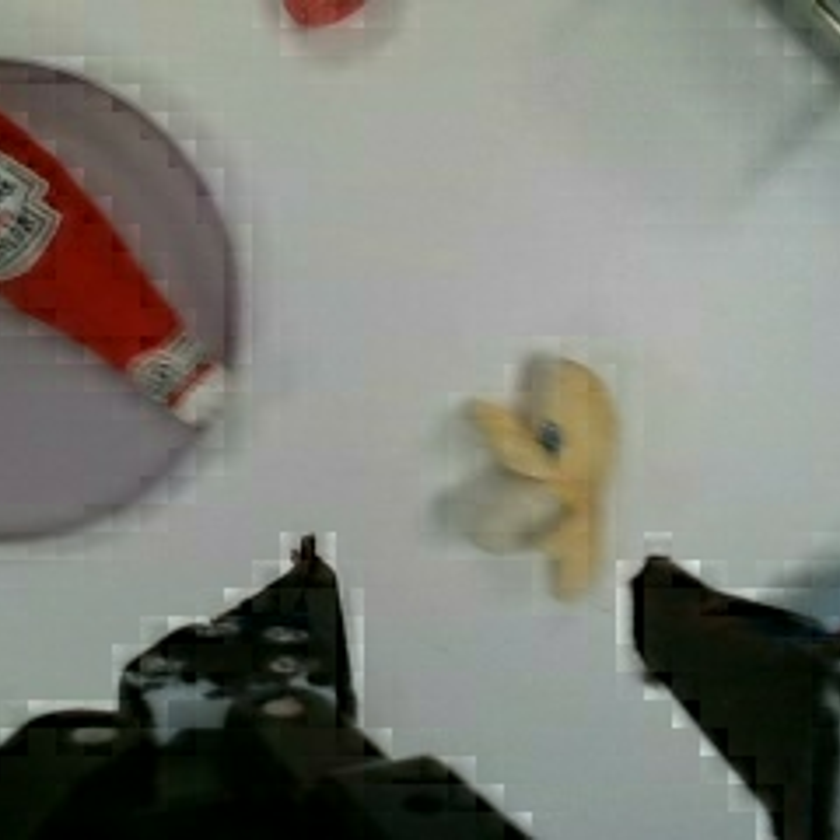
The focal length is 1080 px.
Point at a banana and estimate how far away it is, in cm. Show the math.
Position in the image: (540, 463)
Edge pixels: (516, 548), (567, 358)
Span in pixels = sqrt((567 - 516)^2 + (548 - 358)^2) = 197 px
Physical span ≈ 10.7 cm
Depth = focal length * physical span / span in pixels = 1080 * 10.7 / 197 = 58.7 cm
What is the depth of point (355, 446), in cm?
58.5
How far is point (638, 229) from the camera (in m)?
0.59
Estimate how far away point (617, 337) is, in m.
0.59
